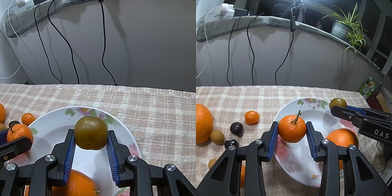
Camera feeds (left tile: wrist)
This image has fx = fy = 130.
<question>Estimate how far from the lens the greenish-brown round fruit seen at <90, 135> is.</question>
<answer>10.5 cm</answer>
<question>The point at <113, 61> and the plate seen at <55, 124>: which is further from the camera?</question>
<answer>The point at <113, 61></answer>
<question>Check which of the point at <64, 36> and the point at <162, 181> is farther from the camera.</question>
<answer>The point at <64, 36></answer>
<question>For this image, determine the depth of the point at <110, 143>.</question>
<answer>10.0 cm</answer>
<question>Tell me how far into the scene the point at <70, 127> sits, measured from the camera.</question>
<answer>18.2 cm</answer>
